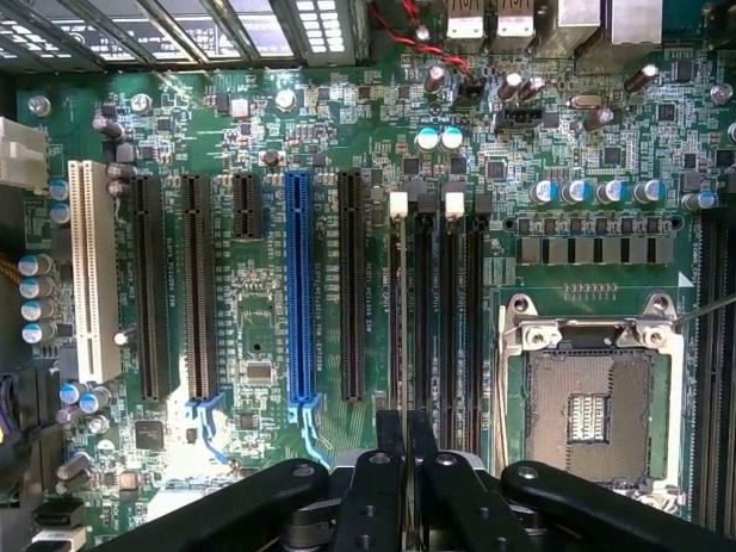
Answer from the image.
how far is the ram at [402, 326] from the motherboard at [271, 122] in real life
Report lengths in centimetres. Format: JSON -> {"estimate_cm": 9.6}
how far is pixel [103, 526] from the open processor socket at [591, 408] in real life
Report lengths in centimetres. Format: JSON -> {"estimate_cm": 21.3}
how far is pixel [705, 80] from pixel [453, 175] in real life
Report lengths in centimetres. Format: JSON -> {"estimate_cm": 10.5}
